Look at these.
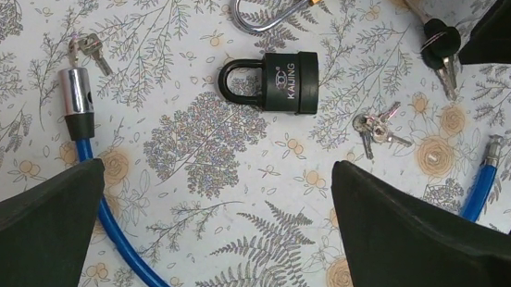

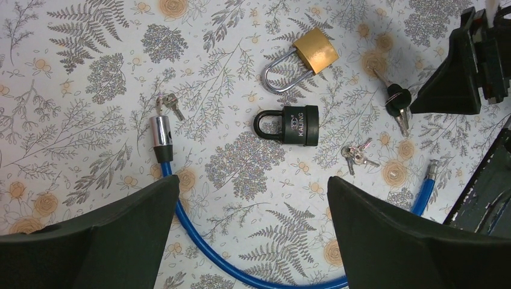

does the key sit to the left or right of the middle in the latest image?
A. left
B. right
A. left
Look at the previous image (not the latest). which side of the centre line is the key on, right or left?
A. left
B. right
A. left
